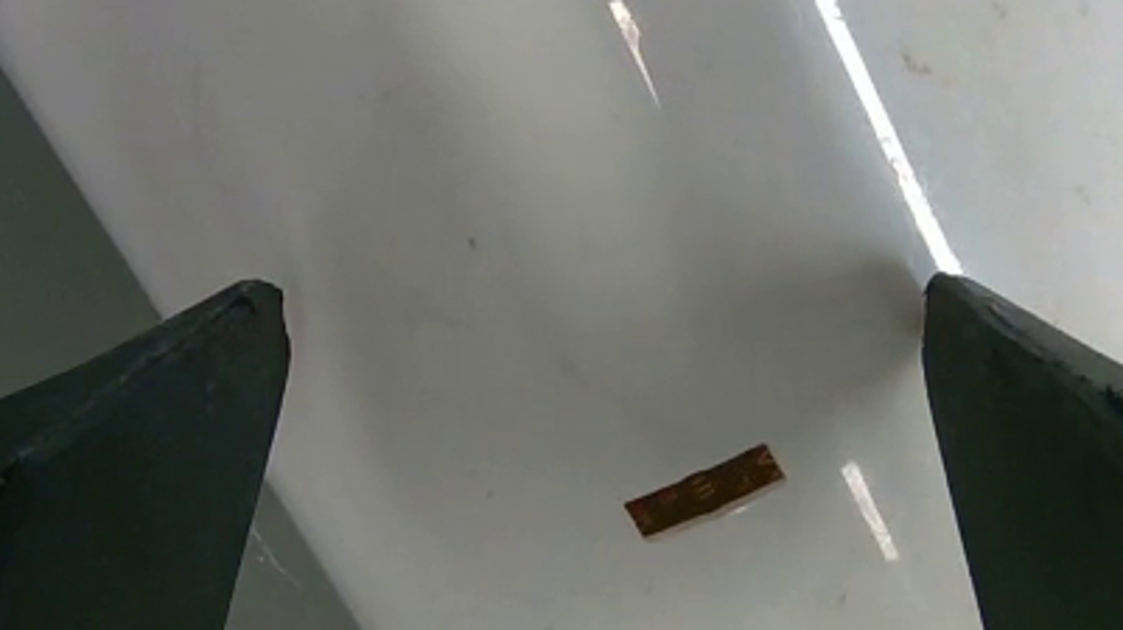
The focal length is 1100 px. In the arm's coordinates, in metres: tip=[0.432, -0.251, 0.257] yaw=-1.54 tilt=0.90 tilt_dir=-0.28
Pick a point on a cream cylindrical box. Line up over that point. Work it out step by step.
Cream cylindrical box: at (634, 135)
Going straight down, the gripper lands at: (598, 305)
Error right in the image ≈ 0.004 m
Error up in the image ≈ 0.023 m
Image right, in the arm's axes = (cos(yaw), sin(yaw)) = (cos(-1.54), sin(-1.54)) = (0.031, -1.000)
Image up, in the arm's axes = (-sin(yaw), cos(yaw)) = (1.000, 0.031)
Move = error right * image right + error up * image up = 0.004 * (0.031, -1.000) + 0.023 * (1.000, 0.031) = (0.023, -0.003) m
Target = tip + move = (0.432, -0.251) + (0.023, -0.003) = (0.455, -0.254) m
Length of the move = sqrt(0.023^2 + (-0.003)^2) = 0.023 m
Lined up before the move (within 0.02 m)? 0.023 >= 0.02, so no
